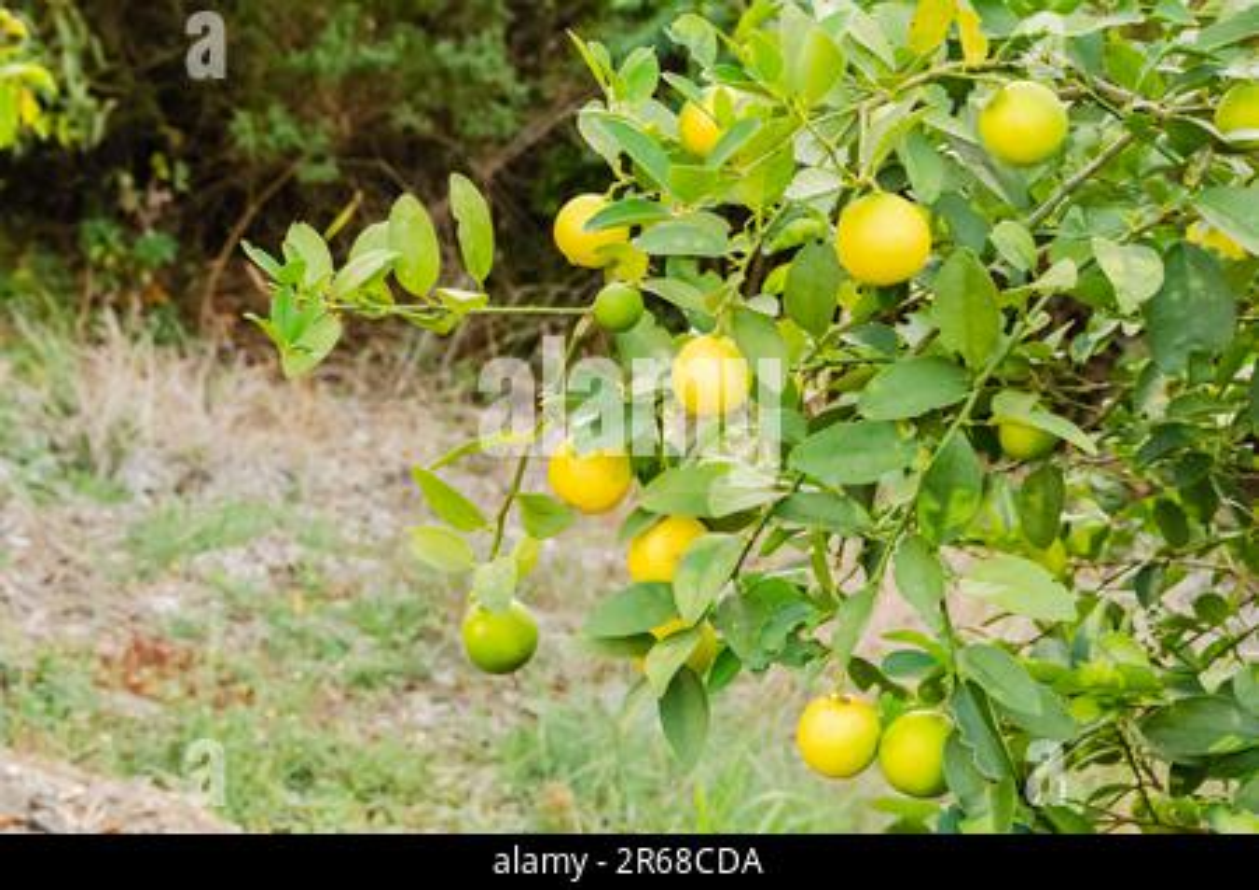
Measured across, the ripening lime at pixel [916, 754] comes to 0.04 metres.
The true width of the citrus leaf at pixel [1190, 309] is 0.05 metres.
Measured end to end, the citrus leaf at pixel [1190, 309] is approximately 0.06 metres.
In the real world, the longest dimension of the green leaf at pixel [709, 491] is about 0.06 metres.
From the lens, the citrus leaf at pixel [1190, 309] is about 1.40 metres away.
